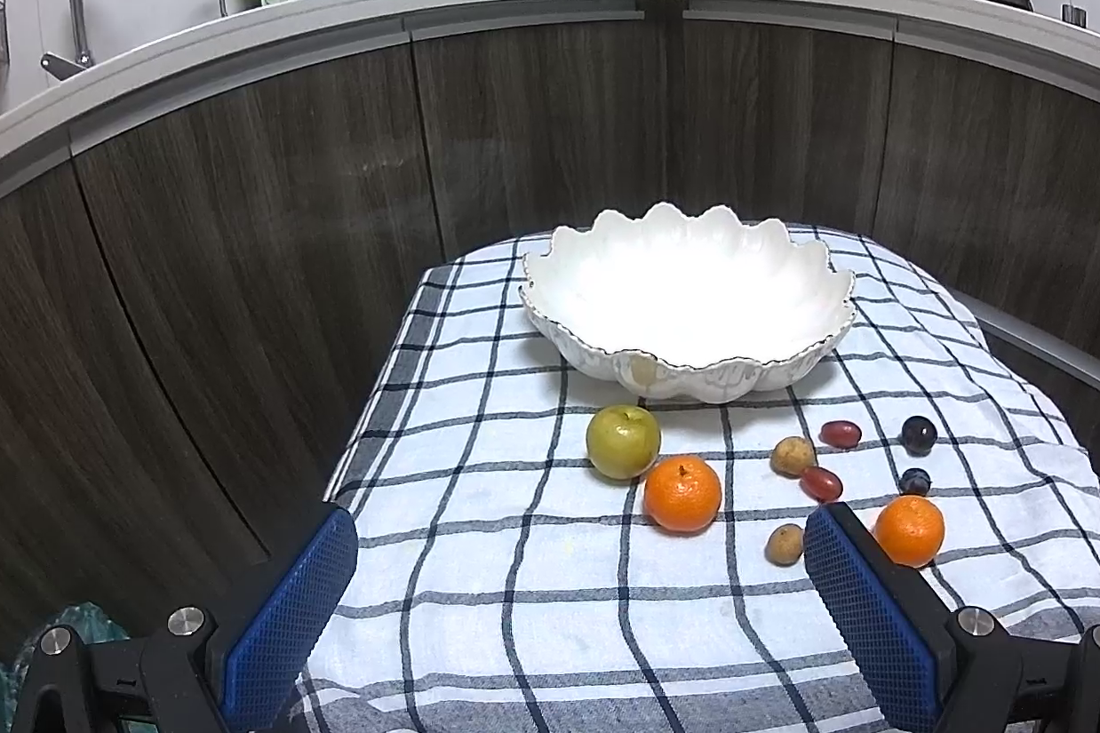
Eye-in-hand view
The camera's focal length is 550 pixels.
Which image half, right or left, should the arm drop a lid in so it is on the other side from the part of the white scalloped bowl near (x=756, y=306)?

left

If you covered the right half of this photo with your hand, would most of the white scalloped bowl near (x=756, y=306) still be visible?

no

